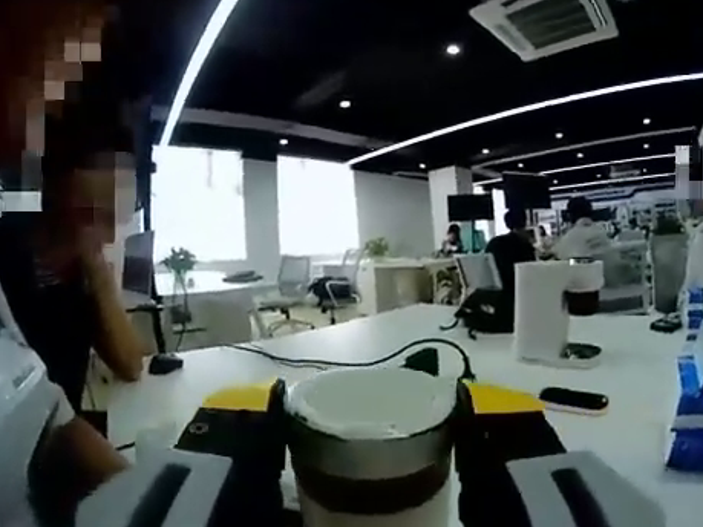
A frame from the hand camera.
what depth is the spot at pixel (187, 209) at
I need it in m. A rough figure will do. 4.3 m
What is the distance between the spot at pixel (397, 181) and the spot at pixel (169, 199), measured point to point, in m? A rough figure will do. 4.3 m
Report the depth value at the spot at pixel (230, 282). I need it in m. A rough figure will do. 2.7 m
Which is at less depth: the spot at pixel (397, 181) or the spot at pixel (169, 199)? the spot at pixel (169, 199)
